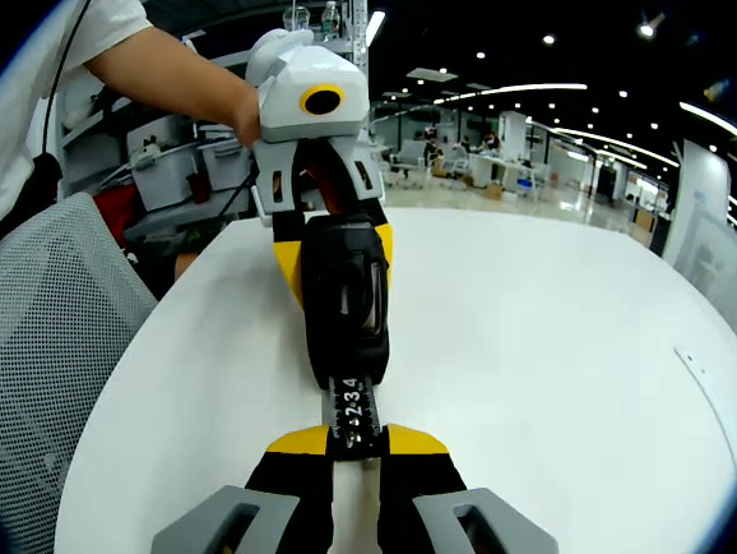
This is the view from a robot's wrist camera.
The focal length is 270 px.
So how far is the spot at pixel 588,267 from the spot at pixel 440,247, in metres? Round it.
0.26 metres
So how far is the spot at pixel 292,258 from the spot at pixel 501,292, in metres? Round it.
0.21 metres
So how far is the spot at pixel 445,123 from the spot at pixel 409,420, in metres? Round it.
6.45 metres
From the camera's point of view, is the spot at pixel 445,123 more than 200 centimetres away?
Yes
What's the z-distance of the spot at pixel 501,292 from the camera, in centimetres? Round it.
27 centimetres
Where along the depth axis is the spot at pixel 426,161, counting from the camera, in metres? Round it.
4.84 metres
